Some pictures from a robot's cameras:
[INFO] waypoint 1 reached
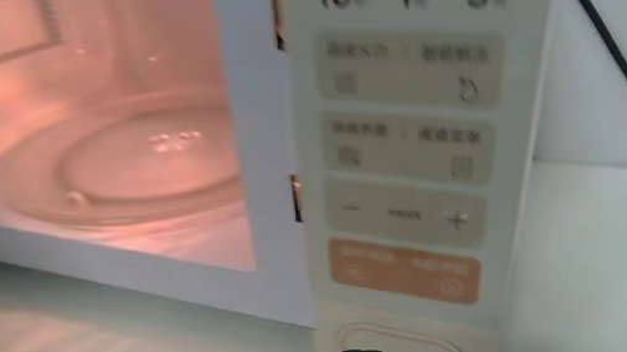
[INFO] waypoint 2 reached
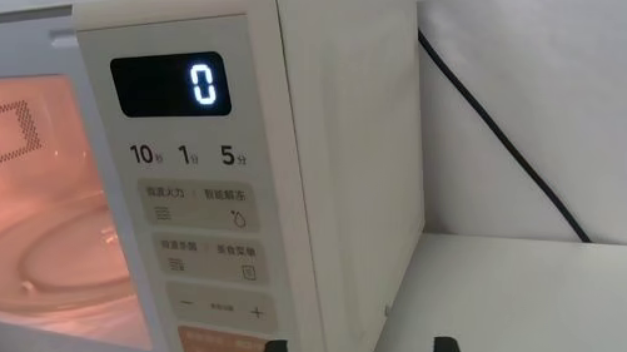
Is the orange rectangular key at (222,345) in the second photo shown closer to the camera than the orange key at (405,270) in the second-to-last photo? no
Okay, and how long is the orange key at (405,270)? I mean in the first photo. 0.059m
